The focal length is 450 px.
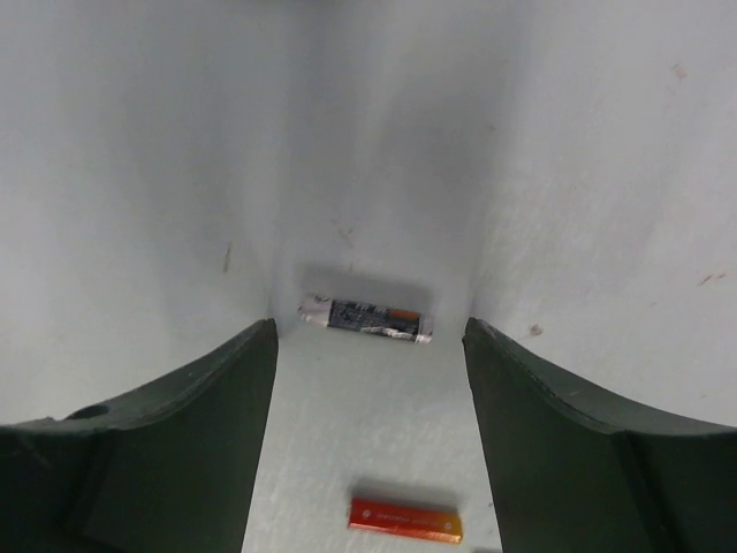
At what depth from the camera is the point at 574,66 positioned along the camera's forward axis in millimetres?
129

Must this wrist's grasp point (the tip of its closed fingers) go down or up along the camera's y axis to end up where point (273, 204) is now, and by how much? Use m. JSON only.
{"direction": "up", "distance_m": 0.041}

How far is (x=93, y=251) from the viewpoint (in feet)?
0.485

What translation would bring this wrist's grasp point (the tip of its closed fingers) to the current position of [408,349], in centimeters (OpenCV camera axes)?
(1.3, 0.7, 0.6)

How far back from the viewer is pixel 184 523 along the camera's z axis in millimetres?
79

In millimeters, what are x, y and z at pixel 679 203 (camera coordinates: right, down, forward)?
(96, -24, 139)

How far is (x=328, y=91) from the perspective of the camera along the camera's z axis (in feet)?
0.434

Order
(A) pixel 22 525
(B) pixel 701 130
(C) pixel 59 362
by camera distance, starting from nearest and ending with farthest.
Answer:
(A) pixel 22 525 → (B) pixel 701 130 → (C) pixel 59 362

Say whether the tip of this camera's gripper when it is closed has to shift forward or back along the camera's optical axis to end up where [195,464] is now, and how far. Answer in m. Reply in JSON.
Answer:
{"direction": "back", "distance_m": 0.067}

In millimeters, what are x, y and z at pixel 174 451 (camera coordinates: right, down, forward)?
(-33, 29, 74)

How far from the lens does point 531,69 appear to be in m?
0.129

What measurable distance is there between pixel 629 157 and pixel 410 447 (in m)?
0.122

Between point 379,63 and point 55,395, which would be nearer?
point 379,63

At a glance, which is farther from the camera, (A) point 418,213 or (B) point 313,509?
(B) point 313,509

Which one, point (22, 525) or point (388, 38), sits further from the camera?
point (388, 38)

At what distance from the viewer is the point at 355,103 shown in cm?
13.3

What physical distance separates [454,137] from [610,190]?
0.052 metres

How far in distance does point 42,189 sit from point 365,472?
14.8 cm

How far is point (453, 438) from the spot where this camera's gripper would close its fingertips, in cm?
5.4

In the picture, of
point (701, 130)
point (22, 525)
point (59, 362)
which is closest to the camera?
point (22, 525)

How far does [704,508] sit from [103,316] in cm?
16.8

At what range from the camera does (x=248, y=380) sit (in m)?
0.115

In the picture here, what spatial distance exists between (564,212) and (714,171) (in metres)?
0.046

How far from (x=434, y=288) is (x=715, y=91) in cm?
10.0

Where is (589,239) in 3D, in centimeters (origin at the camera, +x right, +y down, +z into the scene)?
(6.9, -1.3, 14.3)

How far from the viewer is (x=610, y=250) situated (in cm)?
14.4

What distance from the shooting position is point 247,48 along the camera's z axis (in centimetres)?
12.9
